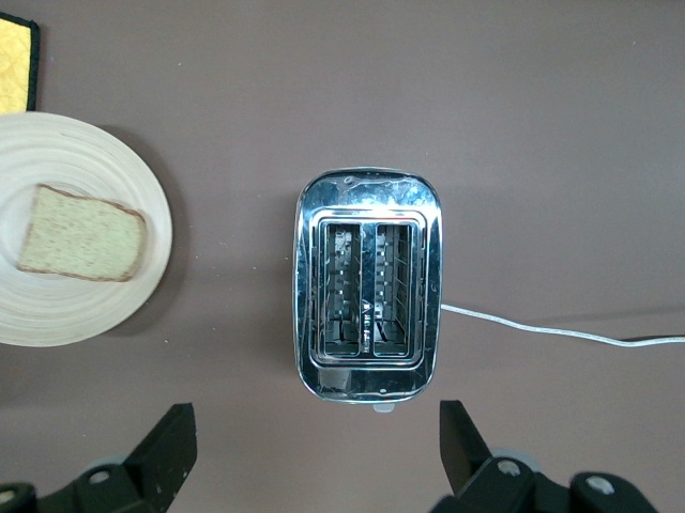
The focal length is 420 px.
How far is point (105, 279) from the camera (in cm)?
57.7
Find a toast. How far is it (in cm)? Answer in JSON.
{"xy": [84, 248], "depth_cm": 58.5}
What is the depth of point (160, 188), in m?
0.582
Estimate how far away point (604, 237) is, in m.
0.613
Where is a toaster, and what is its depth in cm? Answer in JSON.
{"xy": [366, 283], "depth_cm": 43.5}
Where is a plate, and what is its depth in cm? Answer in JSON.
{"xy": [64, 310], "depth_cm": 59.1}
